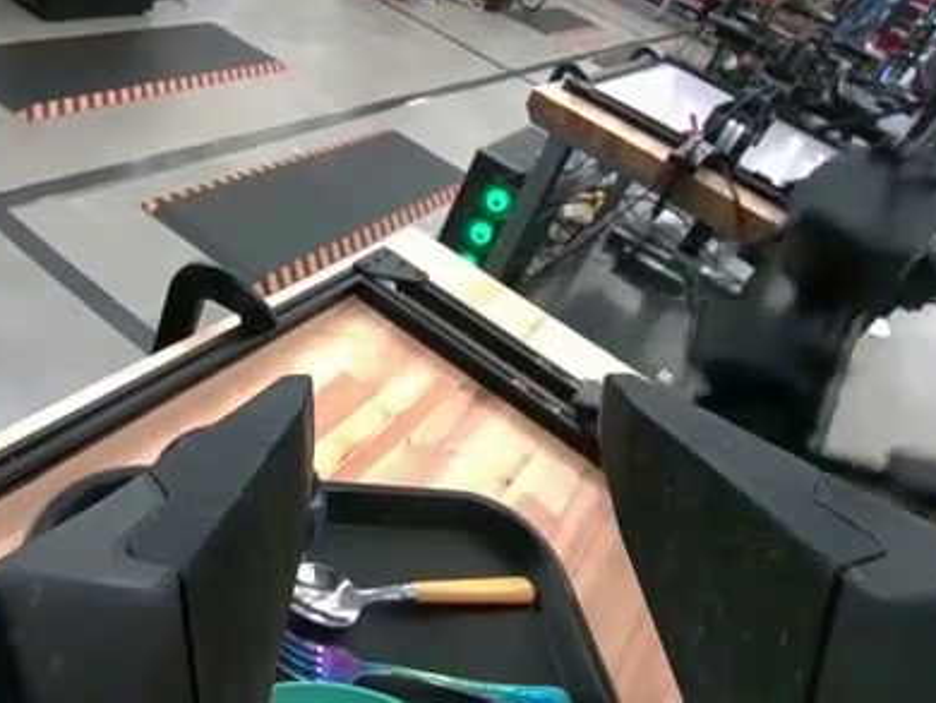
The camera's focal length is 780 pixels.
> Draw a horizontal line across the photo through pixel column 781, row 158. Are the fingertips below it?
Yes.
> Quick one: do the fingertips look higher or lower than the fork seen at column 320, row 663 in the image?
The fingertips are higher in the image.
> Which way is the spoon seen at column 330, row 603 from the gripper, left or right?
left
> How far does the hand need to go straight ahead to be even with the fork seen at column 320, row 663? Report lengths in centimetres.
25.6 cm.
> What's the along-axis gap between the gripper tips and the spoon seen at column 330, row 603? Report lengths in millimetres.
The spoon seen at column 330, row 603 is 291 mm ahead.
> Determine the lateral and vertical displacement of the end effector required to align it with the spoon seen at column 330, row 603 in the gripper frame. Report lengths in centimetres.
The gripper should go 5.3 cm left and 30.4 cm down.
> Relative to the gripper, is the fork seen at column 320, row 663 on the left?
Yes.
